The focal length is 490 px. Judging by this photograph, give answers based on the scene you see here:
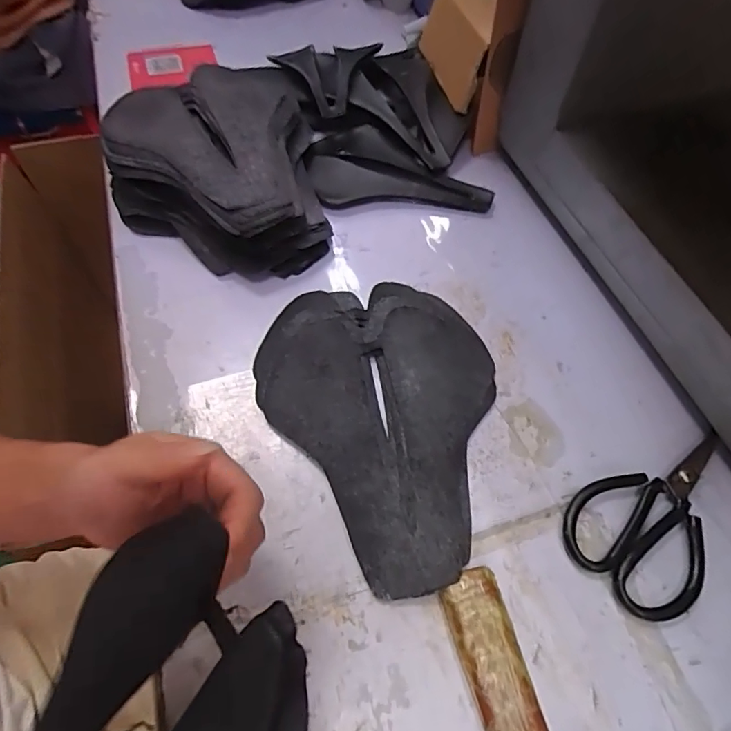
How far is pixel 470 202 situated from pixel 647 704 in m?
0.479

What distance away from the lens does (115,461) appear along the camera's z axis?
27.1 centimetres

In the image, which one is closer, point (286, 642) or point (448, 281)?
point (286, 642)

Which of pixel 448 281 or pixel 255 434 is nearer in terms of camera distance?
pixel 255 434

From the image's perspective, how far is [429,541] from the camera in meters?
0.365

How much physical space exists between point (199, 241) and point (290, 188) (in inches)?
4.49

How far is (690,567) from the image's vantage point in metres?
0.368

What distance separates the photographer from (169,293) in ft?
1.635

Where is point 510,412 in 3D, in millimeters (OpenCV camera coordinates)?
(127, 42, 433)

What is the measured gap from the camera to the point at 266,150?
51.7cm

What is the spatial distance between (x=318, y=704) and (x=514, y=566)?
0.538 feet

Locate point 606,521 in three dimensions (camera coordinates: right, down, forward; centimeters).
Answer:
(19.0, 12.3, 38.8)

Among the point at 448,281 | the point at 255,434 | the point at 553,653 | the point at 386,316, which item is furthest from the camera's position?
the point at 448,281

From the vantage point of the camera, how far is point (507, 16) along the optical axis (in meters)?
0.513

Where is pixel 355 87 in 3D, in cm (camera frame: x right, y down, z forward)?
(-1.3, -35.6, 63.0)

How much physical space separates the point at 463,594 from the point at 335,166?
0.460 m

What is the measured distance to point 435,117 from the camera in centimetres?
60.8

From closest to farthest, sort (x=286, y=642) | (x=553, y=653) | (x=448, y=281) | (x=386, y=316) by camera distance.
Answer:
(x=286, y=642), (x=553, y=653), (x=386, y=316), (x=448, y=281)

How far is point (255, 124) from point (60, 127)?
36.27 inches

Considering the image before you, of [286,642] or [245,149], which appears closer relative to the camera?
[286,642]

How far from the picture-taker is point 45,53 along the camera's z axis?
107.9cm

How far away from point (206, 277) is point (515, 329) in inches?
12.49

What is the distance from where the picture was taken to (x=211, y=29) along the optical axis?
2.683ft
